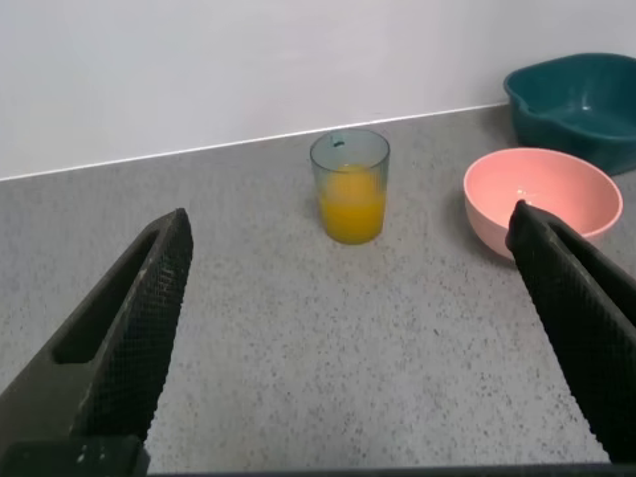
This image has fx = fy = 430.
3D dist the point at (17,404) to the cup at (350,186) - 38.3 cm
true distance the point at (3,53) to the point at (78,171) - 18.5 cm
the cup at (350,186) depth - 43.5 cm
distance from the point at (628,94) to the point at (478,414) - 52.4 cm
the point at (64,379) camera distance - 7.3 cm
the point at (628,94) depth estimate - 59.4 cm
the point at (17,404) depth estimate - 7.0 cm
